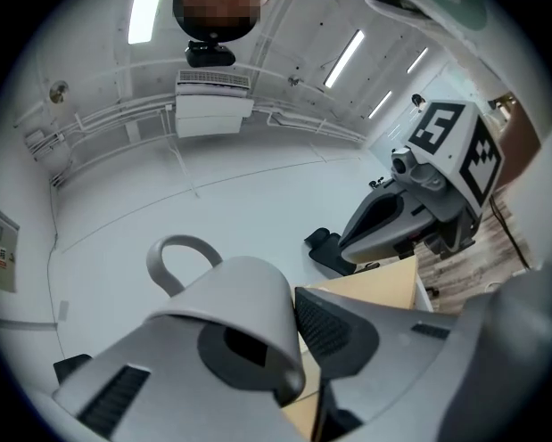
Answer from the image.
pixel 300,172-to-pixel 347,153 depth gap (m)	1.50
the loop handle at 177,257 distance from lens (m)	0.90
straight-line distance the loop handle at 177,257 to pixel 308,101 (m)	4.02
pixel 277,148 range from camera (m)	2.13
